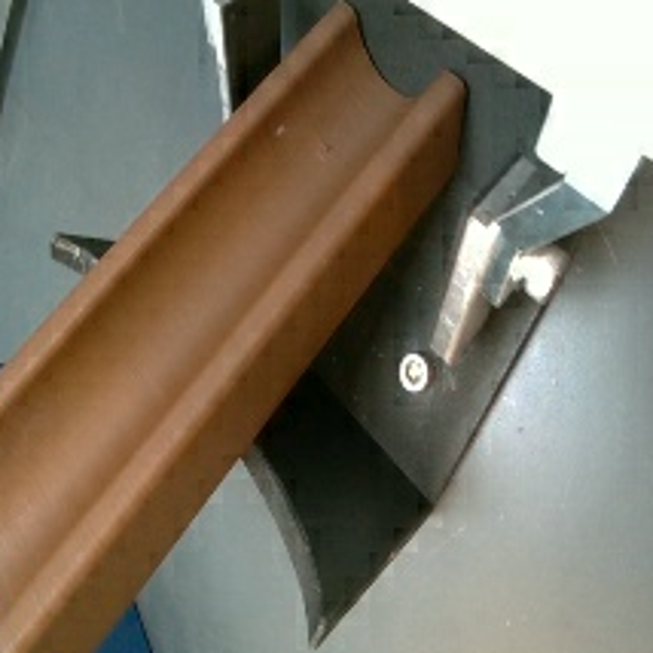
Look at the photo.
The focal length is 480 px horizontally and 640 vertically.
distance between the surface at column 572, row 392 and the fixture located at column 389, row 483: 2.3 in
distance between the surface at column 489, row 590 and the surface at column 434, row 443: 1.6 in
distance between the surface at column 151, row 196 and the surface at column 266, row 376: 5.9 in
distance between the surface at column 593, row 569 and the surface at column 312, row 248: 4.3 in
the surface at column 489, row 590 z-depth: 6.2 in
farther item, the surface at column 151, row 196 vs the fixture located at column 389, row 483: the surface at column 151, row 196
